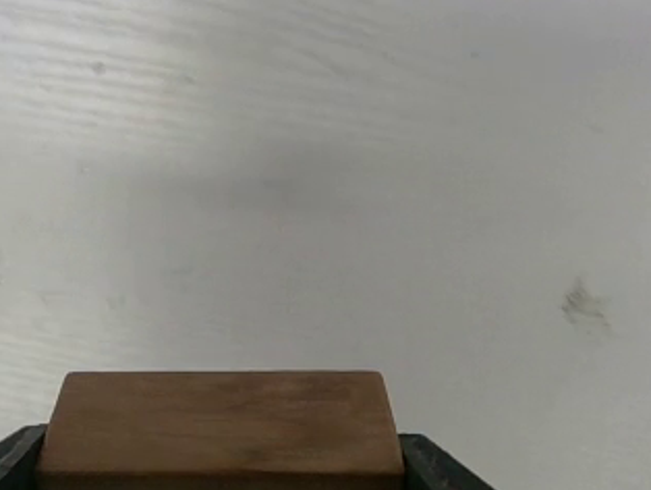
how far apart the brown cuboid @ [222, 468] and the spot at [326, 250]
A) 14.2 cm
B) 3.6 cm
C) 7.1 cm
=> A
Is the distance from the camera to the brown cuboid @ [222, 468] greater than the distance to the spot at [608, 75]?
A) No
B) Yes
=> A
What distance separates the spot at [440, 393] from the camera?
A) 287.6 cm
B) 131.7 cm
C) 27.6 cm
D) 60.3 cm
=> C
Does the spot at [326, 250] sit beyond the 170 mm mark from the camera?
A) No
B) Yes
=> B
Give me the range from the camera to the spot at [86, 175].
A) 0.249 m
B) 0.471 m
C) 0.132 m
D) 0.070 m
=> A
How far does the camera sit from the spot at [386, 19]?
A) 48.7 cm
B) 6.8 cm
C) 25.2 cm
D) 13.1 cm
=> C
